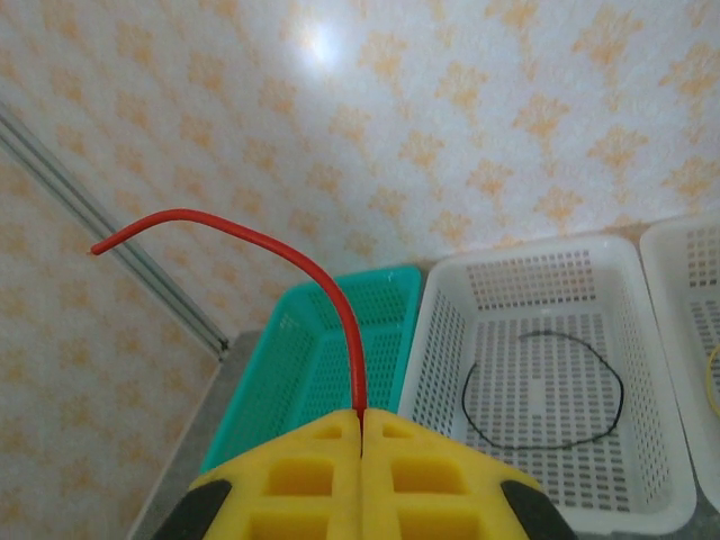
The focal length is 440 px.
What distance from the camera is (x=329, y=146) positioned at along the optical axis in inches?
22.69

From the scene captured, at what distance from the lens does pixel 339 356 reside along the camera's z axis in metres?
0.749

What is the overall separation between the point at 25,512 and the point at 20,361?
0.691 ft

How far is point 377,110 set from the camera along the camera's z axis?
527mm

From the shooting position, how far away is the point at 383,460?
2.74 inches

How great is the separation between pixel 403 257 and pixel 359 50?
1.009 ft

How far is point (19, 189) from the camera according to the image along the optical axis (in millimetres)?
671

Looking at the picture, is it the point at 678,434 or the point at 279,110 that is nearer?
the point at 678,434

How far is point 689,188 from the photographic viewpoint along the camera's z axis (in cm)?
50.3

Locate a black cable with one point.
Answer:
(538, 447)

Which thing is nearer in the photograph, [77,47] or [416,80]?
[416,80]

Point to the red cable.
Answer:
(333, 289)

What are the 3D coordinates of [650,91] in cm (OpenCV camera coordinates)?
(29.2, -17.8, 44.3)

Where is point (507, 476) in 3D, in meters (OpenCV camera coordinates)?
(0.021, 0.031, 0.065)

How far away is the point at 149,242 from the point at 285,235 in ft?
0.914

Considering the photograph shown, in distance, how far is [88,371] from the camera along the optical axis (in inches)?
28.41

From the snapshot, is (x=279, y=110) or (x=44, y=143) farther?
(x=44, y=143)

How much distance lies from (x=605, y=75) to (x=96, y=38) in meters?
0.595

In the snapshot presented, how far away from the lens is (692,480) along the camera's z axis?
341 millimetres
